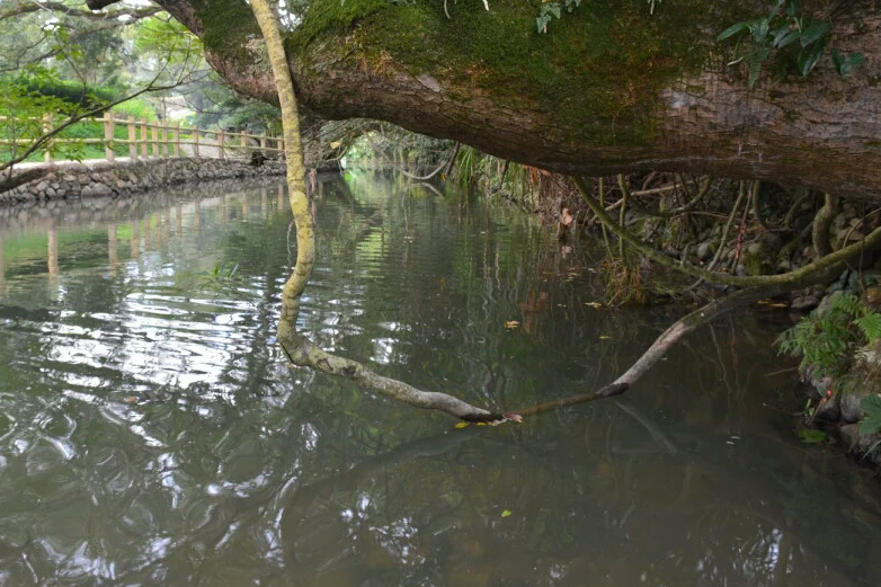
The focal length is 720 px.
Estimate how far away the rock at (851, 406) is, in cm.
343.8
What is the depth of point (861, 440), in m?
3.279
